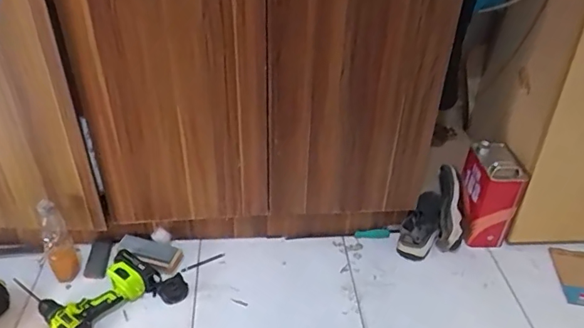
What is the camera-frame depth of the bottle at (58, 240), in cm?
115.8
